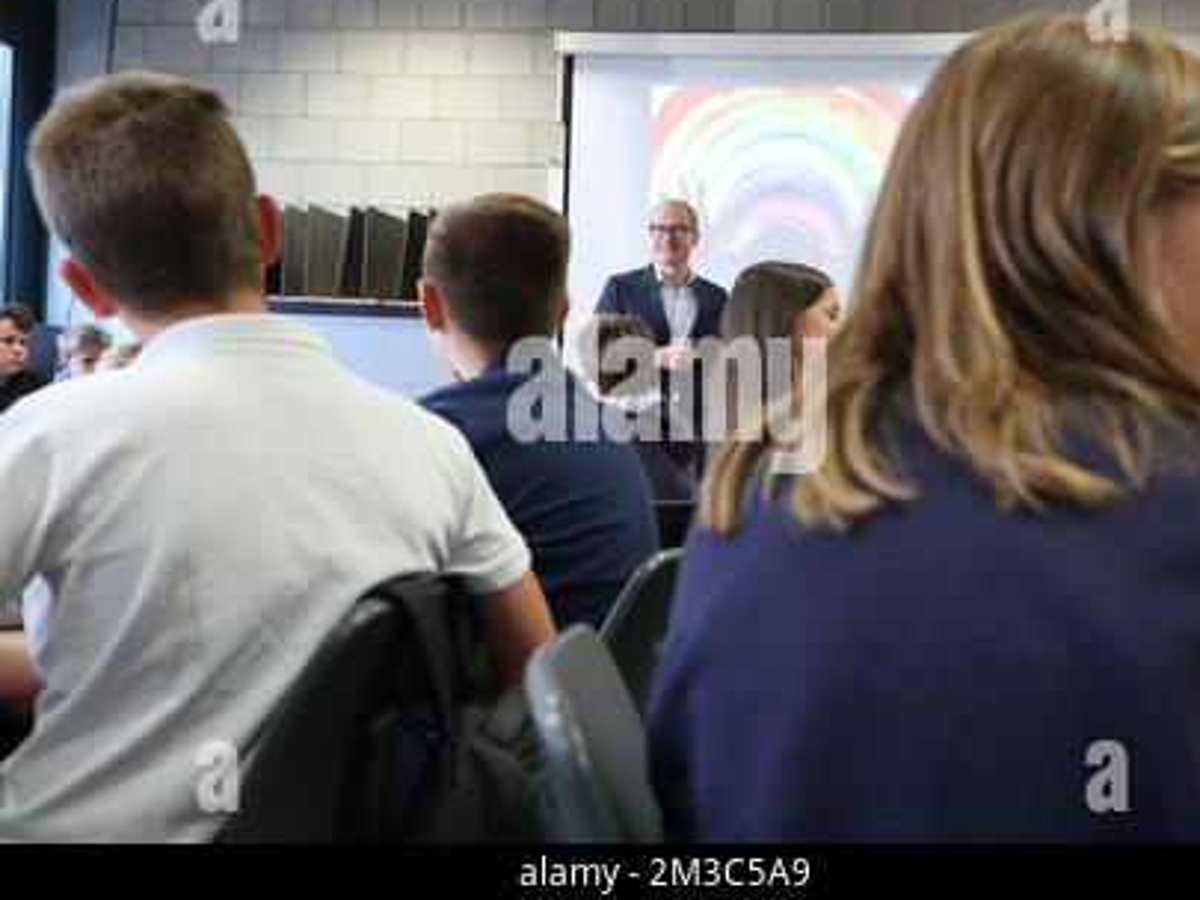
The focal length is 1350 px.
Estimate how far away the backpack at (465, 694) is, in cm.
126.6
